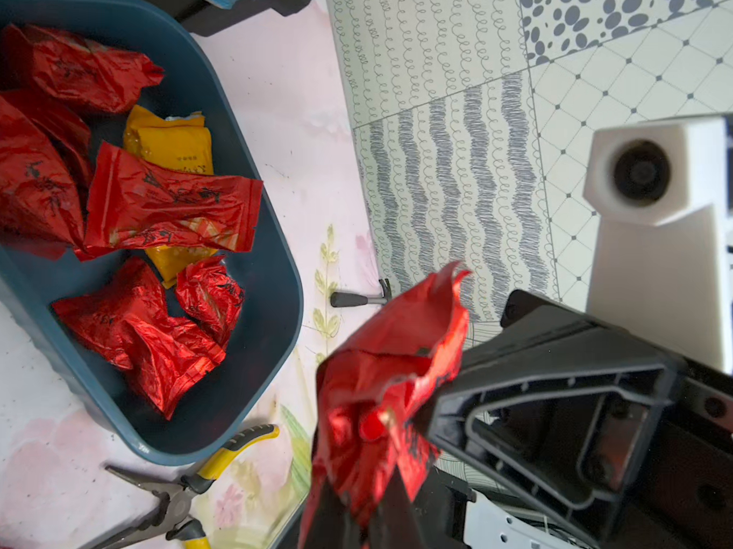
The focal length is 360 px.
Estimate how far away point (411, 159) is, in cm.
62.4
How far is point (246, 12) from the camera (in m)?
0.292
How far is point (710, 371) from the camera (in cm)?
12.2
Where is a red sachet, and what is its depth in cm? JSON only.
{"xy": [158, 346], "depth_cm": 22.9}
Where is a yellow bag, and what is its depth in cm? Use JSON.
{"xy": [169, 143], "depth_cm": 24.0}
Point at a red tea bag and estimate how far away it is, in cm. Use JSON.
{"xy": [93, 76], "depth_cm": 20.4}
